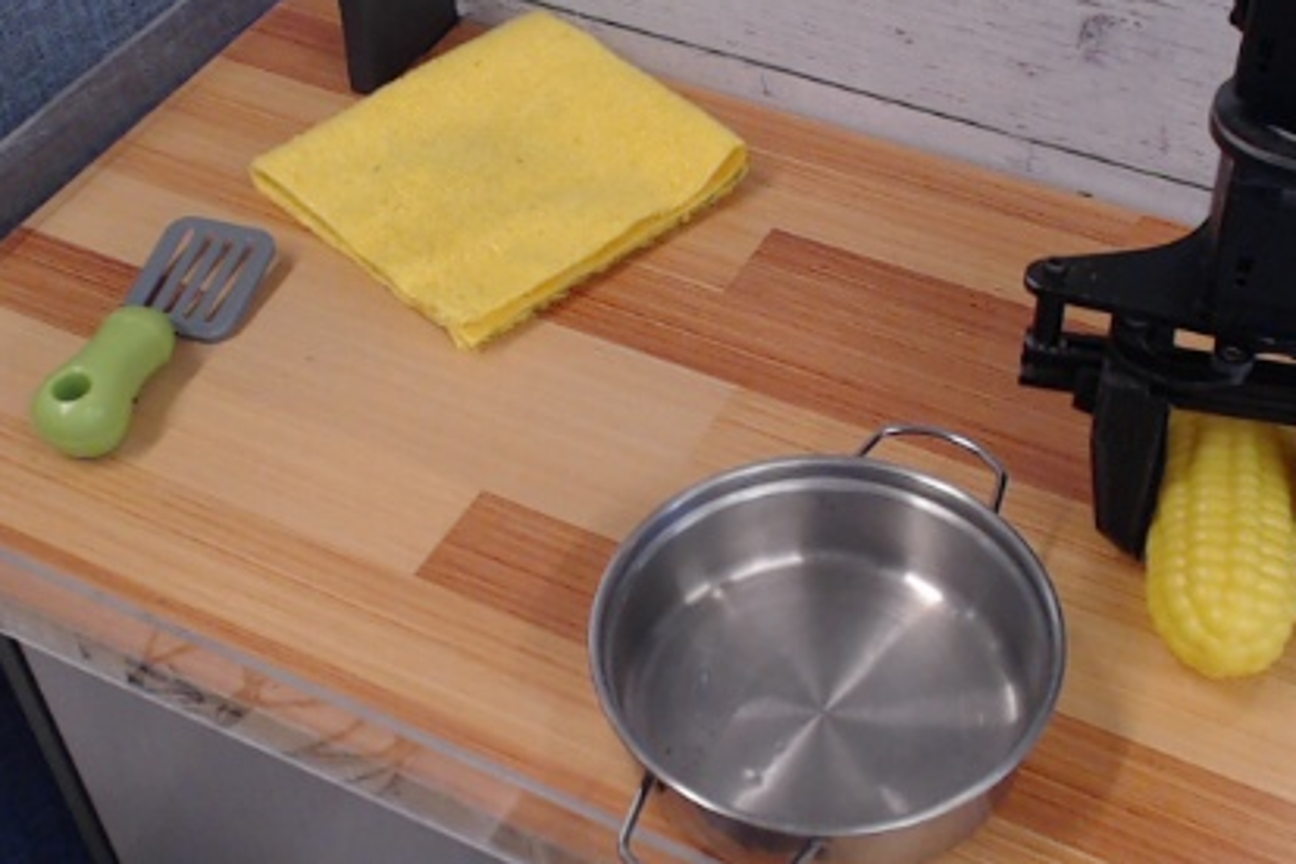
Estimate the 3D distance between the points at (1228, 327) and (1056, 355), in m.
0.039
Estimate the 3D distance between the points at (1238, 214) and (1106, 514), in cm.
8.3
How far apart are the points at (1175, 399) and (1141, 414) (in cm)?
0.8
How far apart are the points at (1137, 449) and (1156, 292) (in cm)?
3.5
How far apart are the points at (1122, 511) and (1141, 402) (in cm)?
3.2
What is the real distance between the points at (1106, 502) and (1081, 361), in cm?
3.4
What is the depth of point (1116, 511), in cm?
42.8
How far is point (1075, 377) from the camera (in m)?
0.418
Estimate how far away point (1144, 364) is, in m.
0.407
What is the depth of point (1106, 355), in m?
0.416
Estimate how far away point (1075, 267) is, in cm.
41.0
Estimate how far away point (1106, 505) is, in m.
0.428
